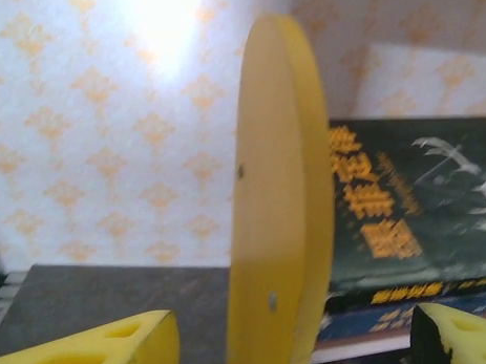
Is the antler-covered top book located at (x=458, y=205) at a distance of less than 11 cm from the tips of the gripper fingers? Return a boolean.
false
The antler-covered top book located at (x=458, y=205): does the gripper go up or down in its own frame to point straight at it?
down
